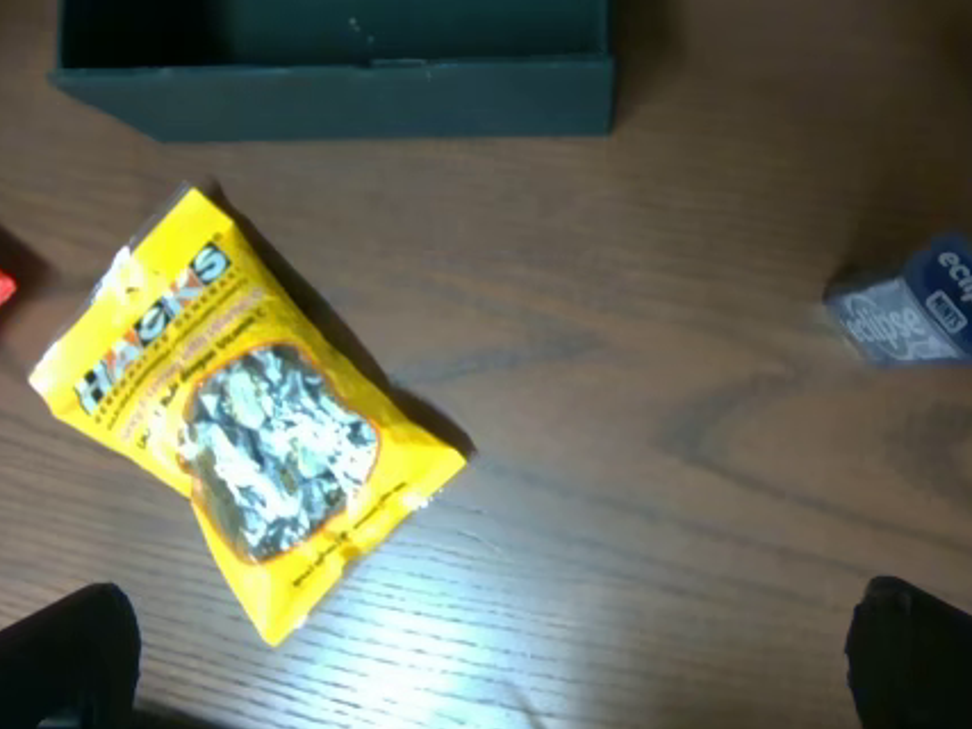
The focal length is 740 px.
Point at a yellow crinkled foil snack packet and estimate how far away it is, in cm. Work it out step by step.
Pixel: (192, 372)
Edge pixels: (104, 278), (365, 550)
Size in the image = √((365 - 104)² + (550 - 278)²) = 377 px
Real size ≈ 16.4 cm
Distance from the camera = focal length · real size / size in the image = 740 · 16.4 / 377 = 32.2 cm
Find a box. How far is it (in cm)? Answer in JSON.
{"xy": [217, 48], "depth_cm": 32.9}
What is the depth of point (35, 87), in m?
0.35
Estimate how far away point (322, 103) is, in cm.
27.3
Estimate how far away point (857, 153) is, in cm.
29.6
